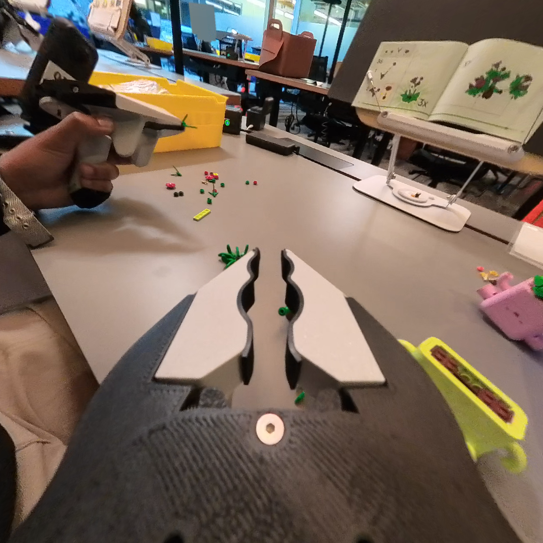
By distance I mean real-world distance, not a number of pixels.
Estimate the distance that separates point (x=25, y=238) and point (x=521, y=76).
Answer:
approximately 25.2 inches
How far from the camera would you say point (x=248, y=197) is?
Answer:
approximately 15.4 inches
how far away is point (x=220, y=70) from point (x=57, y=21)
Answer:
approximately 104.1 inches
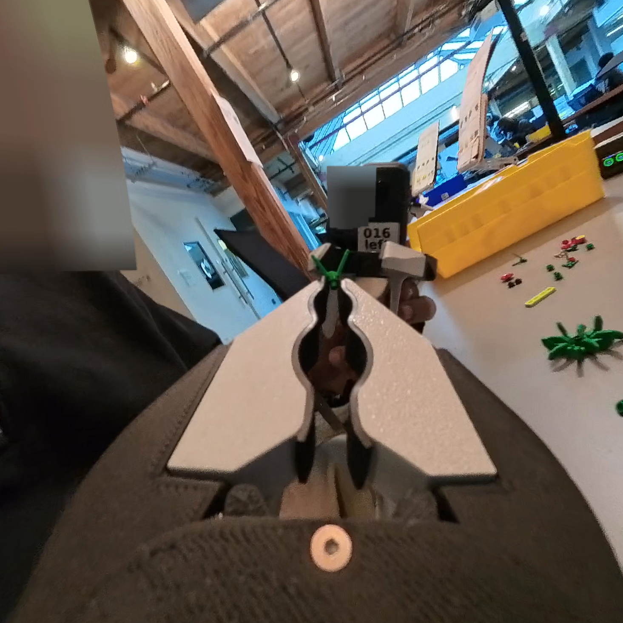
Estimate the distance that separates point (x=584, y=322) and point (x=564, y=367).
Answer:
approximately 2.3 inches
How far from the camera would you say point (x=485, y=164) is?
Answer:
approximately 52.8 inches
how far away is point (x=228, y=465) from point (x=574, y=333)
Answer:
approximately 10.7 inches
